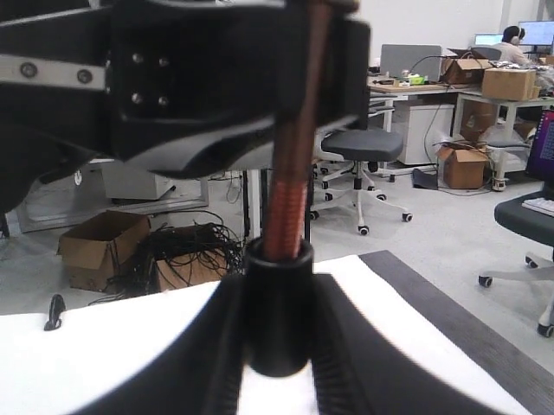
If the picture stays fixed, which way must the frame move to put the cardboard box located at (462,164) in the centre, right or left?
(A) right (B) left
(A)
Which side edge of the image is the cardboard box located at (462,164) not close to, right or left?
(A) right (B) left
(B)
